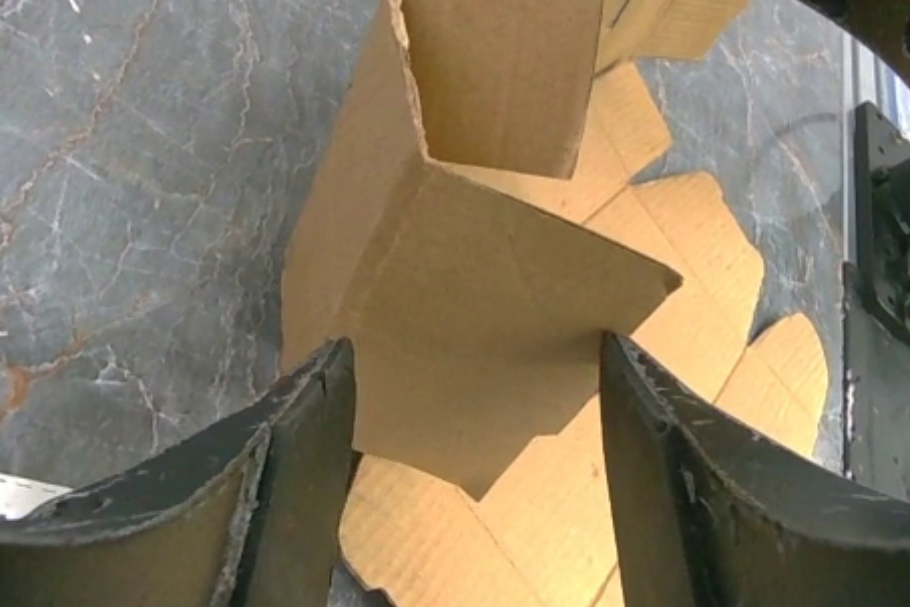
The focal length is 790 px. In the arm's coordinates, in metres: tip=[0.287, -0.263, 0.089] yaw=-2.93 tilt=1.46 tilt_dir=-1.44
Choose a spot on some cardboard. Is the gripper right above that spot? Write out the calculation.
Cardboard: at (440, 254)
Spot straight below the gripper: (411, 400)
Gap right in the image: about -0.015 m (measured in the arm's xy plane; from this camera angle, the point appears right of the landing spot)
Gap up in the image: about 0.012 m
Image right, in the arm's axes = (cos(yaw), sin(yaw)) = (cos(-2.93), sin(-2.93)) = (-0.978, -0.210)
Image up, in the arm's axes = (-sin(yaw), cos(yaw)) = (0.210, -0.978)
Move = gap right * image right + gap up * image up = -0.015 * (-0.978, -0.210) + 0.012 * (0.210, -0.978) = (0.017, -0.009) m
Target = tip + move = (0.287, -0.263) + (0.017, -0.009) = (0.304, -0.272) m
Distance to move = sqrt(0.017^2 + (-0.009)^2) = 0.019 m
Lined up (within 0.02 m)? 0.019 < 0.02, so yes
